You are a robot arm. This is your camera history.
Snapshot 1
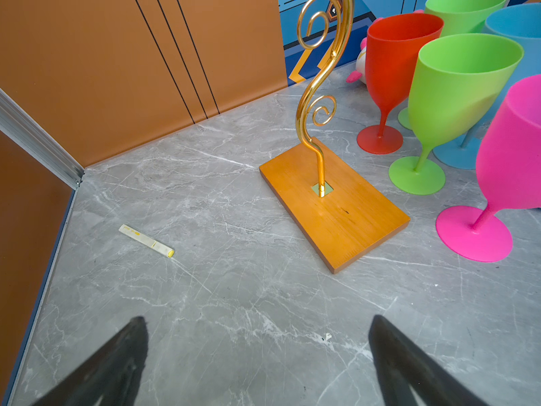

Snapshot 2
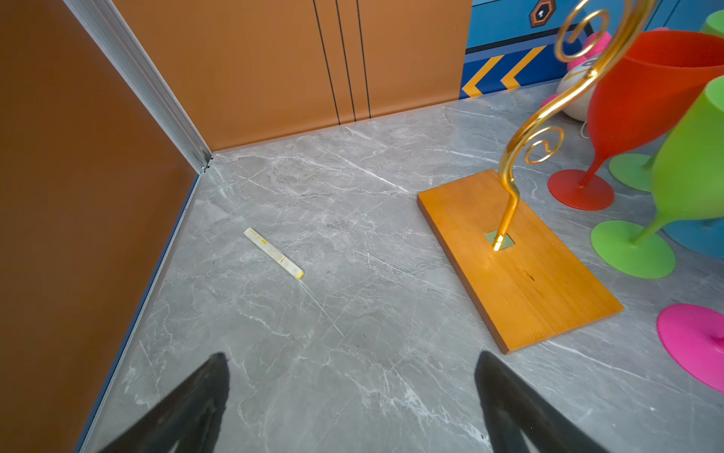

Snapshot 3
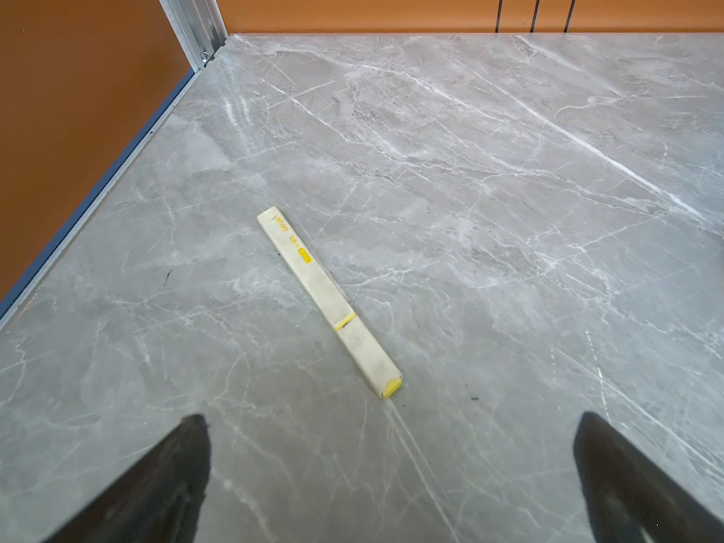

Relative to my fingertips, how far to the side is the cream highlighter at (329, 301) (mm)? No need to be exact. left: 32 mm
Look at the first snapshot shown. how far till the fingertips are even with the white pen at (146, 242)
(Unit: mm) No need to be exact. 254 mm
